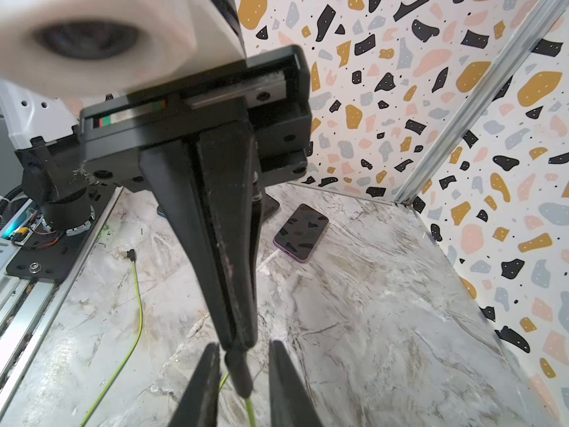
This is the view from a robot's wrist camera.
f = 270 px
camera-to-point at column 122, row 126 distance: 9.7 cm
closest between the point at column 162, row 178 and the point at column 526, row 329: the point at column 162, row 178
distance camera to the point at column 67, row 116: 28.6 cm
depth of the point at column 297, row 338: 39.9 cm
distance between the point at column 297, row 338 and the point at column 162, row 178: 35.9 cm
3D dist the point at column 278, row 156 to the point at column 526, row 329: 62.2 cm
